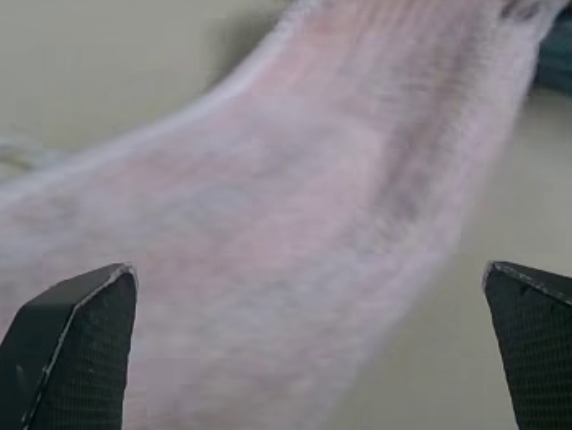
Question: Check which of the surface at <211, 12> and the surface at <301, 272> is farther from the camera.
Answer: the surface at <211, 12>

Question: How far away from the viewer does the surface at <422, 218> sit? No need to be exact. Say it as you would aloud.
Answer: twenty-four centimetres

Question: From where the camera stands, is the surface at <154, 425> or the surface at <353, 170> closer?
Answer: the surface at <154, 425>

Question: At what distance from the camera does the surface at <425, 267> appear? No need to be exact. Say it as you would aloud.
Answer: twenty-two centimetres

